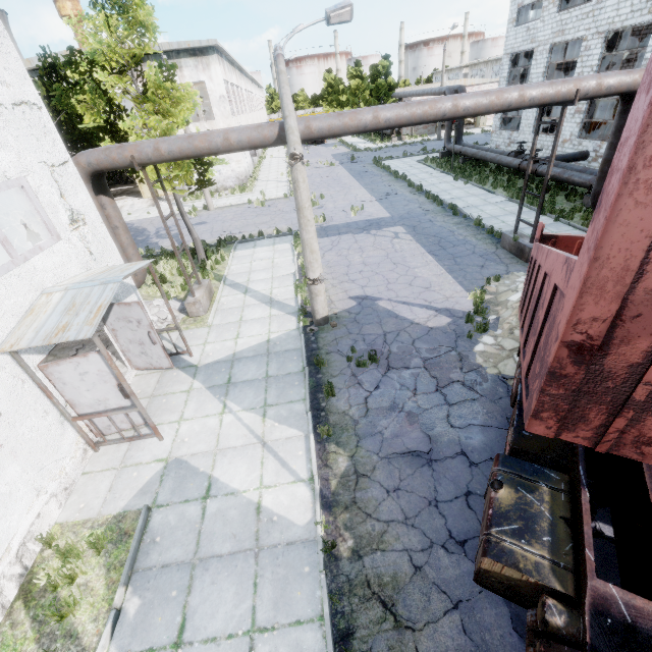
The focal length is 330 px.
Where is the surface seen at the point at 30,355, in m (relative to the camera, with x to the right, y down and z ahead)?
(-5.48, 0.54, 6.04)

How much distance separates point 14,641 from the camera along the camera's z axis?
182 inches

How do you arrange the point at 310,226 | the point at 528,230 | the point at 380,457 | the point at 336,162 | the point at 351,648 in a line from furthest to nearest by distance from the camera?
the point at 336,162 → the point at 528,230 → the point at 310,226 → the point at 380,457 → the point at 351,648

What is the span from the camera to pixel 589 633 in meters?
2.91

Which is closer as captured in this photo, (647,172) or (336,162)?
(647,172)

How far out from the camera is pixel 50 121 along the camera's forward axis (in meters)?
7.54

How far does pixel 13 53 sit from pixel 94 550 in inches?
387

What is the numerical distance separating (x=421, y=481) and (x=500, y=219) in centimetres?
1436

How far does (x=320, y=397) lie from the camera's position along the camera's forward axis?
7.71m

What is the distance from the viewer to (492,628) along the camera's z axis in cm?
413

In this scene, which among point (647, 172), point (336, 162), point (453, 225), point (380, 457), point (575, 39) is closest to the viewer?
point (647, 172)

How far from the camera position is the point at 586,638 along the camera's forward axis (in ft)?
9.50

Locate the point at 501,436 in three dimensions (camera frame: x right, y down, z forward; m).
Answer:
(3.39, 2.13, 6.29)

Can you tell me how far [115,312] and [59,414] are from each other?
2687 millimetres

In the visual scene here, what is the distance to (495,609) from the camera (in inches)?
167

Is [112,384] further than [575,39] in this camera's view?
No

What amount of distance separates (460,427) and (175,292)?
36.8 ft

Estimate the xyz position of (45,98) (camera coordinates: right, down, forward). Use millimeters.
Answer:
(-9968, -8087, 11578)

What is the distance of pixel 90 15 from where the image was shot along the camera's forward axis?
10.7 metres

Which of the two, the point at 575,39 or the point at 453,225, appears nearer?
the point at 453,225

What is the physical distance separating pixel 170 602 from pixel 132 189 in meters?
38.6

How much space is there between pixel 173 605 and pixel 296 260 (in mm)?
12147

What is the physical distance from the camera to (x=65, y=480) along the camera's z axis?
6.36 meters
